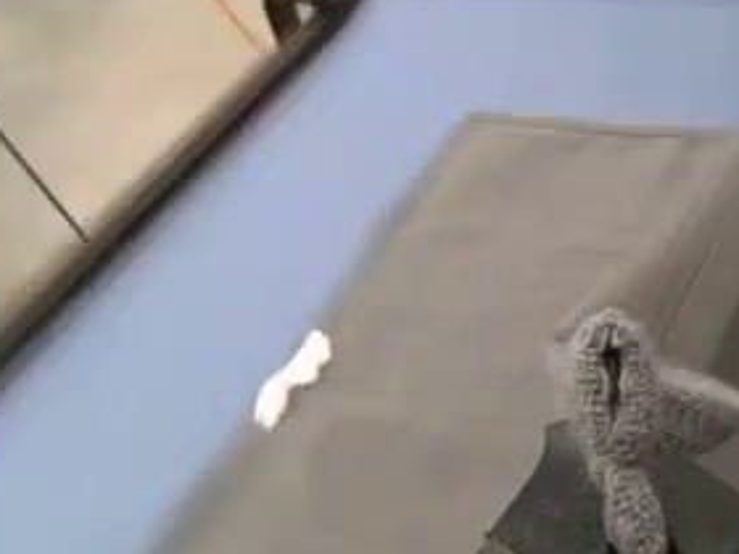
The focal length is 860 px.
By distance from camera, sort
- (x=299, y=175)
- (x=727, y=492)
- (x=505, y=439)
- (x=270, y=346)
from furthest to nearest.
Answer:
(x=299, y=175) → (x=270, y=346) → (x=505, y=439) → (x=727, y=492)

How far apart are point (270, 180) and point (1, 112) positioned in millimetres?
2507

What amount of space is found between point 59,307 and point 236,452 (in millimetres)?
187

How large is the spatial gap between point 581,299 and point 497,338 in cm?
4.9

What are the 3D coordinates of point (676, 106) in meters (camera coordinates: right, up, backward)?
(0.202, 0.113, -0.545)

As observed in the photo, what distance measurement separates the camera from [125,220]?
59.9 centimetres

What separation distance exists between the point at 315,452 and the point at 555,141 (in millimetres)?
265

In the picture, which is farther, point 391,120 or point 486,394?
point 391,120

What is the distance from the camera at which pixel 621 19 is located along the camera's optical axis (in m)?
0.649

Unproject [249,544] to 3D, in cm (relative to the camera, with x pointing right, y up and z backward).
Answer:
(-5.2, -11.8, -38.5)

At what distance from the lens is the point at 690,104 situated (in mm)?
544

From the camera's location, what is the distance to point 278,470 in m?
0.412

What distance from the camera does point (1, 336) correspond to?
1.768 ft

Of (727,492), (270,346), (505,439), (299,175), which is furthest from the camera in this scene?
(299,175)

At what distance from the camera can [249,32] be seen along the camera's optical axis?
282.4 cm

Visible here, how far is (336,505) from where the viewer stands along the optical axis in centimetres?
38.7

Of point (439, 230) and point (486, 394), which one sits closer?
point (486, 394)

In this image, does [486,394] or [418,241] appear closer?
[486,394]

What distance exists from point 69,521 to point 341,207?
0.242 metres

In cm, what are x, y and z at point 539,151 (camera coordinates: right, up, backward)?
(11.0, 8.1, -54.7)

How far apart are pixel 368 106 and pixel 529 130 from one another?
0.134 metres

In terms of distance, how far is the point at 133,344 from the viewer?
20.20 inches

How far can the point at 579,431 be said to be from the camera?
3.67 inches
